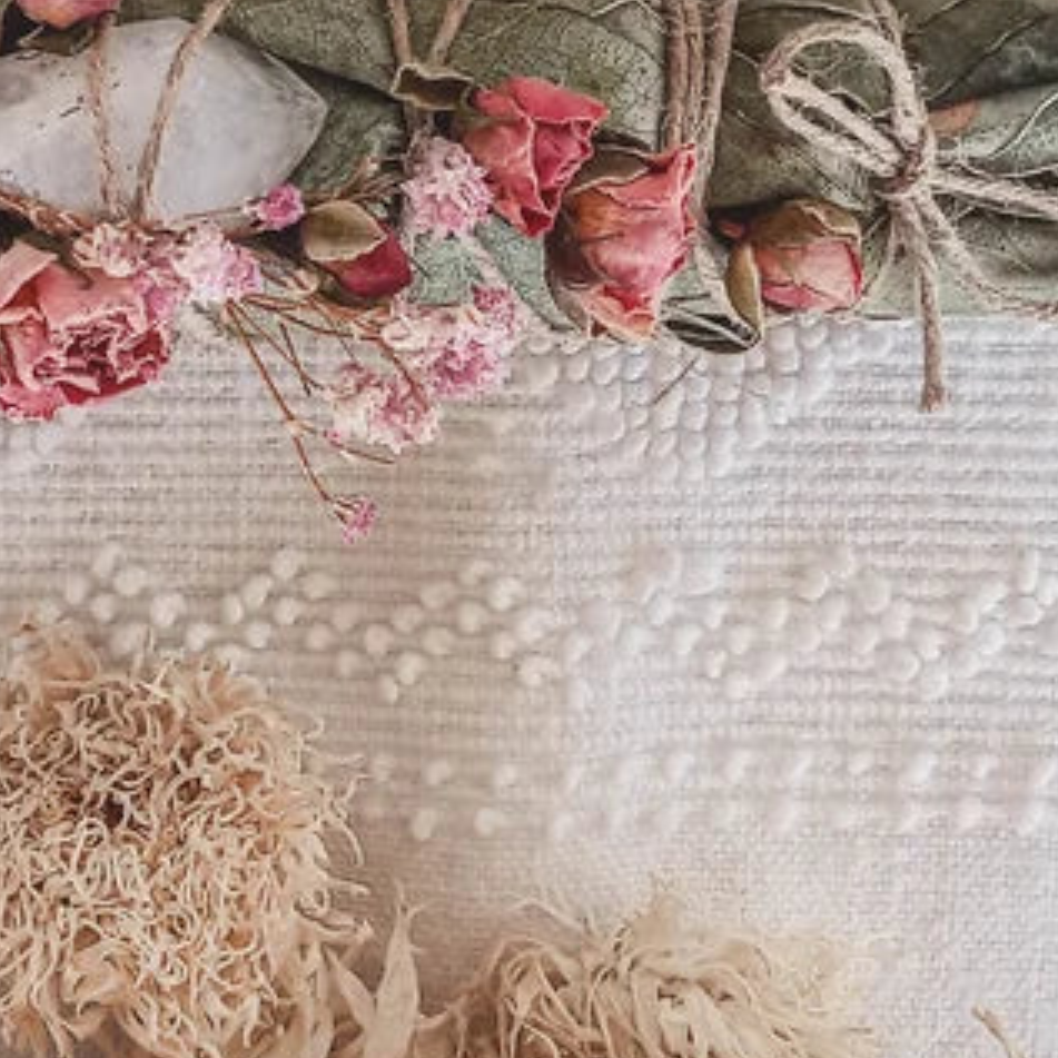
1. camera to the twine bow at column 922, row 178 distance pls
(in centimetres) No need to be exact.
Roughly 30 cm.
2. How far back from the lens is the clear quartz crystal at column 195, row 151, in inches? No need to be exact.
The clear quartz crystal at column 195, row 151 sits about 12 in away.
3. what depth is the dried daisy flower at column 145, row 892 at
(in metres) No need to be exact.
Estimated at 0.31 m.
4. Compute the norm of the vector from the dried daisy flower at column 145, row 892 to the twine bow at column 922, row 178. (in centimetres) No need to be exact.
About 10 cm, straight-line.
